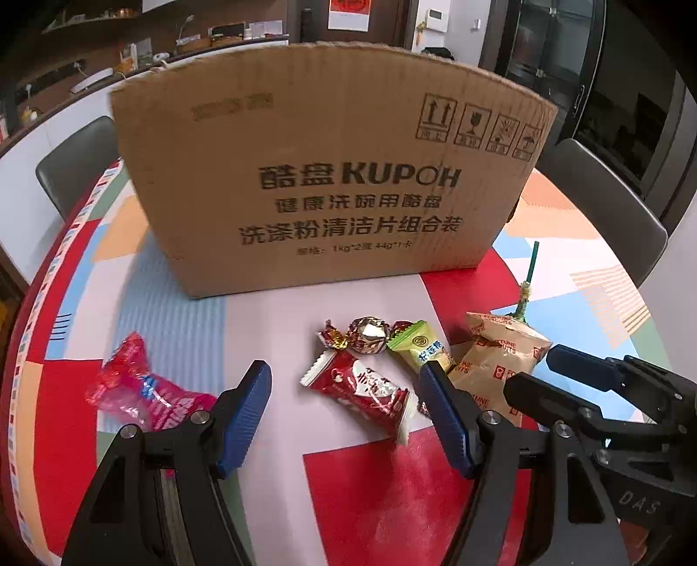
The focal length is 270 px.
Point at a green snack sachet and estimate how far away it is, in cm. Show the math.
Location: (425, 351)
Endpoints: (405, 362), (439, 340)
Apparent size = sqrt((439 - 405)^2 + (362 - 340)^2) = 40 px
Actual size ≈ 2.3 cm
Depth = focal length * actual size / apparent size = 270 * 2.3 / 40 = 15.5 cm
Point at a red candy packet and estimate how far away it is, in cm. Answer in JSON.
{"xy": [364, 390], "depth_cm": 12.8}
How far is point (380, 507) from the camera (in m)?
0.11
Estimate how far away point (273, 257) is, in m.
0.15
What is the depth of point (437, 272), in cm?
20.3
